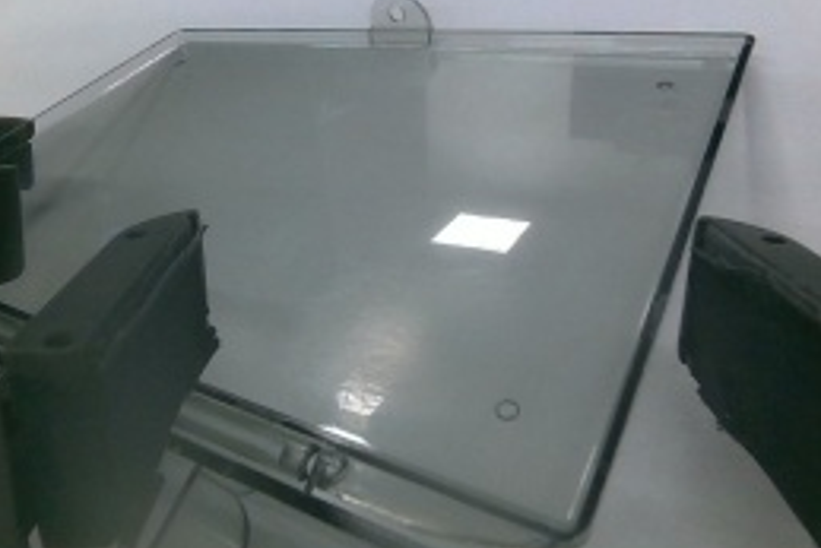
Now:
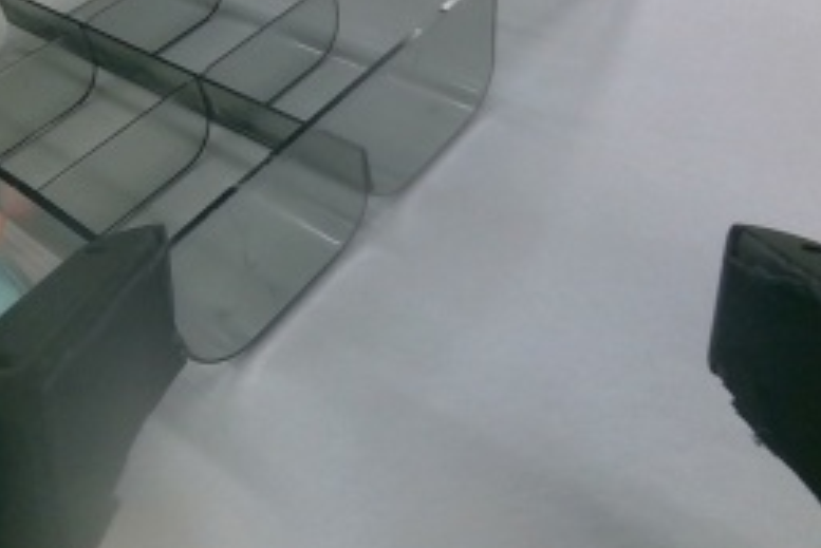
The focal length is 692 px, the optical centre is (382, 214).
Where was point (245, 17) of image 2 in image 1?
hidden
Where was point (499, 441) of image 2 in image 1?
out of view
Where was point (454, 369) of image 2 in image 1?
out of view
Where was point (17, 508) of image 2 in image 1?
on the gripper
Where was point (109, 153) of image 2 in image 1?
out of view
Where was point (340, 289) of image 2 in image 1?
out of view
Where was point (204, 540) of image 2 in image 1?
out of view
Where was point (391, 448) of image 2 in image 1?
out of view
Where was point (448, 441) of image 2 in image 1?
out of view
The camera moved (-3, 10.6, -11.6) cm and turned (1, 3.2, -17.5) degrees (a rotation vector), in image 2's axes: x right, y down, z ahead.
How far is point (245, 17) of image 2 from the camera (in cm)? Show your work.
In image 1: hidden, so can't triangulate
Depth ≈ 25.8 cm
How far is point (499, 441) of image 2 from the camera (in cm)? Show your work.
In image 1: out of view, so can't triangulate
Depth ≈ 14.1 cm
